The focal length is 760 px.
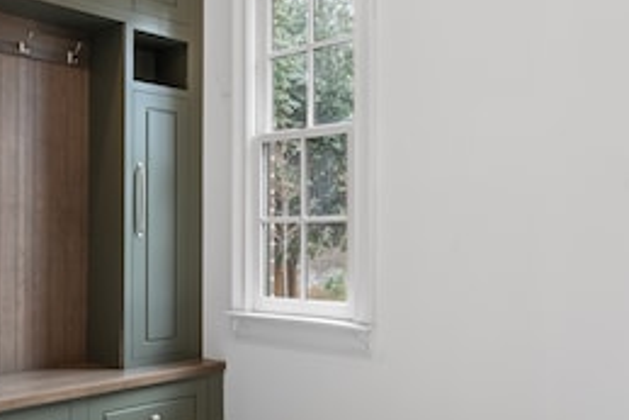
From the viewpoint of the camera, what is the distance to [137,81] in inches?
155

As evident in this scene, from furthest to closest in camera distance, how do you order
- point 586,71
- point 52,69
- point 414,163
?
point 52,69 > point 414,163 > point 586,71

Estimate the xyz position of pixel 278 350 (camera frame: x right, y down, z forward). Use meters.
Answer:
(-0.18, 0.68, 3.66)

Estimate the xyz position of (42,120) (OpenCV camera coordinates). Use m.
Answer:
(-1.29, -0.42, 3.65)

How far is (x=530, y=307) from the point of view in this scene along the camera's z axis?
9.11ft

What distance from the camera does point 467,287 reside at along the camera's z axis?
2.96 metres

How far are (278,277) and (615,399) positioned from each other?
5.70 feet

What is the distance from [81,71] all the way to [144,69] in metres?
0.39

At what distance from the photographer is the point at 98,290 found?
12.3ft

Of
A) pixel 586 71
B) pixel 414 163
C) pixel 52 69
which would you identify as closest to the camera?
pixel 586 71

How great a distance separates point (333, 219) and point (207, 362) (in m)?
1.02

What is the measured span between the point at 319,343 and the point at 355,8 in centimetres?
150

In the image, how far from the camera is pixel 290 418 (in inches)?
142

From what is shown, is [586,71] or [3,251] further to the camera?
[3,251]

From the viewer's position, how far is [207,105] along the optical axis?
13.2 ft

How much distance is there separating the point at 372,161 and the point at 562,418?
128cm

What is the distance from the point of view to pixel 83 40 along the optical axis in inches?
150

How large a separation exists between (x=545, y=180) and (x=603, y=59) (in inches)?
17.8

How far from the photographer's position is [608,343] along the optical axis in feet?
8.48

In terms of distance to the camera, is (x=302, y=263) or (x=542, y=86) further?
(x=302, y=263)

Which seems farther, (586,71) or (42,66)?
(42,66)

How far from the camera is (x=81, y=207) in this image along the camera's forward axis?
149 inches

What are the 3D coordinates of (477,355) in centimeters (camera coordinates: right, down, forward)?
(63, 57, 293)
